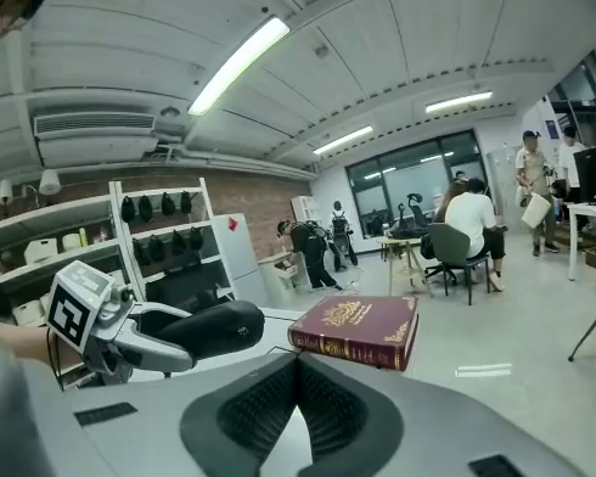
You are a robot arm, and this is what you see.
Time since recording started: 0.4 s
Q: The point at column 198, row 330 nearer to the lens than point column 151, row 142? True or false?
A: True
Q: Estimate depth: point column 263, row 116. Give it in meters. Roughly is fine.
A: 2.4 m
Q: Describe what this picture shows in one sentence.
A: A wide-angle view from a gripper shows a thick maroon book with gold decoration in front of it, in a bright workshop-like room with shelves and several people in the background.
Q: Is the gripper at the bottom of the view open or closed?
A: It looks closed, or nearly so
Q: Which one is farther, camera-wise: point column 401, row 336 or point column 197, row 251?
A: Point column 197, row 251
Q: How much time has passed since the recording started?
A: 0.4 seconds have passed since the recording started.
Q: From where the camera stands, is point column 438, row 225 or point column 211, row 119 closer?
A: Point column 438, row 225
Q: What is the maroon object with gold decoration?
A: A thick hardcover book
